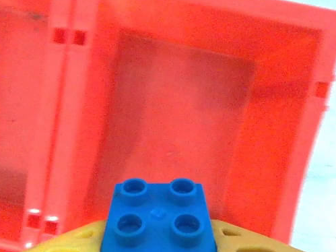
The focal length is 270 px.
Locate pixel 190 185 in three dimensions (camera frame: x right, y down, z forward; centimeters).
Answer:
(0.7, 1.9, 8.4)

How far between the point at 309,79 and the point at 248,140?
6.6 centimetres

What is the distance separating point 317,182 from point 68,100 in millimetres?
193

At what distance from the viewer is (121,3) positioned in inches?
5.31

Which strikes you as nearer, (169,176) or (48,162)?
(48,162)

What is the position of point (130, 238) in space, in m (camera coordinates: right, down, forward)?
(-0.009, 0.028, 0.065)

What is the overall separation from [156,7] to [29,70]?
112mm

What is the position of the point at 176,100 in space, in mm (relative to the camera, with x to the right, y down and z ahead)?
(6, -19, 195)

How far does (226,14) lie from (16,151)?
173 millimetres

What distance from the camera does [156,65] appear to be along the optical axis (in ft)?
0.632

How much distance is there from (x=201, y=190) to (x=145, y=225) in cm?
2.4

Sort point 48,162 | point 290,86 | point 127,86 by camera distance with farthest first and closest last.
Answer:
1. point 127,86
2. point 290,86
3. point 48,162

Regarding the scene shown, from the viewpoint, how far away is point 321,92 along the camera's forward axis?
0.408ft

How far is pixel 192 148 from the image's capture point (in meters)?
0.199

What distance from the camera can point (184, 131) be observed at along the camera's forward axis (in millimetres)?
198

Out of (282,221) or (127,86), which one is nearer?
(282,221)

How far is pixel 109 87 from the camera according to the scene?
172 mm

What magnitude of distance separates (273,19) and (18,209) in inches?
8.16

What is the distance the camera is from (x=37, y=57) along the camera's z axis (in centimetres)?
18.8

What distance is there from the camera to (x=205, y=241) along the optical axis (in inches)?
2.68

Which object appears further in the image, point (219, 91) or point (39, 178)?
point (219, 91)

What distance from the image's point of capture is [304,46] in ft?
0.443

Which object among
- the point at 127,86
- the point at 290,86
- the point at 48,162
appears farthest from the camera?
the point at 127,86
